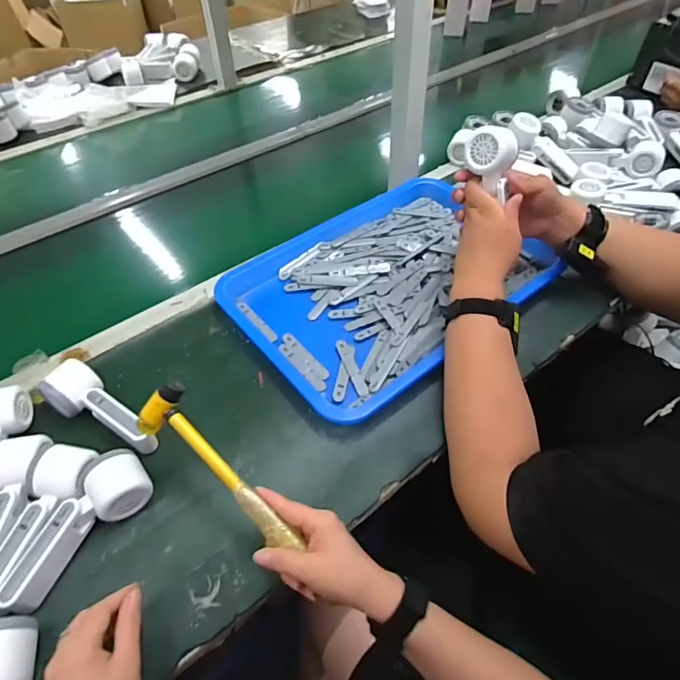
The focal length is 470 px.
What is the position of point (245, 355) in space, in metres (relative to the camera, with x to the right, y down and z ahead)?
(-0.134, 0.022, 0.664)

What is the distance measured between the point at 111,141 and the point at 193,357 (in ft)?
2.932

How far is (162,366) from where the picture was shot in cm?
65.4

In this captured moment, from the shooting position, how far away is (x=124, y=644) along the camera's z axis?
1.279ft

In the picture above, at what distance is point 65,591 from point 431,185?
81.0 cm

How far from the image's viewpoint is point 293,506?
1.466 ft

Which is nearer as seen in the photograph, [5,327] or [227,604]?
[227,604]

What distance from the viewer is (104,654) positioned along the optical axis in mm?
378

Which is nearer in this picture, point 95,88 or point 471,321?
point 471,321

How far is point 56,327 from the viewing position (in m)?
1.343

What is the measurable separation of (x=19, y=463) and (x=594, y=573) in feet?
2.308

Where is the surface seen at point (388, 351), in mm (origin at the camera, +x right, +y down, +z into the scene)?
(66, 16, 639)

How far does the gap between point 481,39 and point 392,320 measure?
149.5 cm

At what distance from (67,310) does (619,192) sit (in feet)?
4.604

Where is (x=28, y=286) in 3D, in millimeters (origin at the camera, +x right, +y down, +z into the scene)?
(-835, -143, 1258)

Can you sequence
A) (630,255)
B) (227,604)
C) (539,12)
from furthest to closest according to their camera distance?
1. (539,12)
2. (630,255)
3. (227,604)

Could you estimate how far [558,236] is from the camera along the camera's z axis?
2.205 feet

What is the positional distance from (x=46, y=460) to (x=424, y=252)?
584 millimetres

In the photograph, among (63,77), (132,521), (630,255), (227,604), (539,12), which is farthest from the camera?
(539,12)

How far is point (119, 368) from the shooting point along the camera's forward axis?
651mm

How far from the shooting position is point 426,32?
0.694 meters

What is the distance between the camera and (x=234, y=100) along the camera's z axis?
1313mm

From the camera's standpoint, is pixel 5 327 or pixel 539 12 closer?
pixel 5 327
